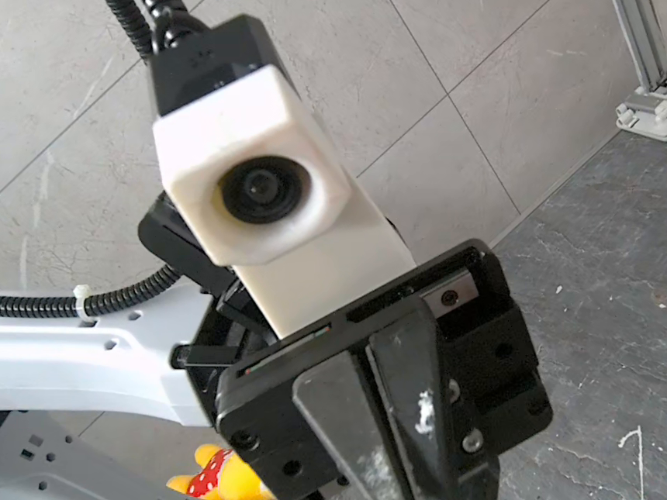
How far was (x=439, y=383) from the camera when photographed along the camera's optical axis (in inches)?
5.44

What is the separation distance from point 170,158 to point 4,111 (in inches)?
24.66

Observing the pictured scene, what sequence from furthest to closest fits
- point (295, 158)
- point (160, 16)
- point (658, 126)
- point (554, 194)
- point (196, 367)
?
1. point (554, 194)
2. point (658, 126)
3. point (196, 367)
4. point (160, 16)
5. point (295, 158)

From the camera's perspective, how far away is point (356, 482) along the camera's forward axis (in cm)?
13.2

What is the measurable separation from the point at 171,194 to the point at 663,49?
803 millimetres

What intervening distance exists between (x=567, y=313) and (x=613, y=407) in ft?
0.439

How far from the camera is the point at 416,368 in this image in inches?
5.64

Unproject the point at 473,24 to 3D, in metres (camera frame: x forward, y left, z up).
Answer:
(0.689, -0.188, 0.276)

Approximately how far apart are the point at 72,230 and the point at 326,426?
642 millimetres

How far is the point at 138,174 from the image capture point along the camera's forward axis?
2.297 feet

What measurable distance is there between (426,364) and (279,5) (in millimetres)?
594

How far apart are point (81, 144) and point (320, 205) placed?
0.621 metres

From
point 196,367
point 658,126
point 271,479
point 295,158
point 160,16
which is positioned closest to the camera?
point 295,158

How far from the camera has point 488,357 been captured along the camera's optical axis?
0.566 feet

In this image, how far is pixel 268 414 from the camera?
0.544 feet

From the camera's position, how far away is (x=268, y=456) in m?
0.172

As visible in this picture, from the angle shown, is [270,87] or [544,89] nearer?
[270,87]

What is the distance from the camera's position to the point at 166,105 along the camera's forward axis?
0.431ft

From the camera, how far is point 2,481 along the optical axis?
15.99 inches

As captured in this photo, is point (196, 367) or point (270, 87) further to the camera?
point (196, 367)

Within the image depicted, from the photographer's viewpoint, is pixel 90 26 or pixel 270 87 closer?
pixel 270 87

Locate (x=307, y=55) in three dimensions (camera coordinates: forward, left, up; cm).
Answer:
(67.7, 2.2, 21.6)

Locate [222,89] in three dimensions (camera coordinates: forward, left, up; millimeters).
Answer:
(128, 22, 32)
